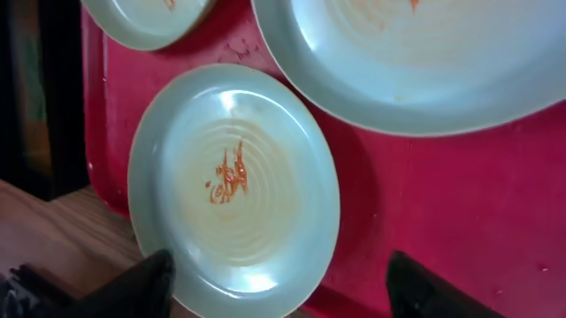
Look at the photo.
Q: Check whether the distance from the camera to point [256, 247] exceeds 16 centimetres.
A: yes
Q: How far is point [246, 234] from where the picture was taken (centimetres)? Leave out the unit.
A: 21.5
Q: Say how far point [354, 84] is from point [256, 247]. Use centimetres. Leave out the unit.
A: 13.3
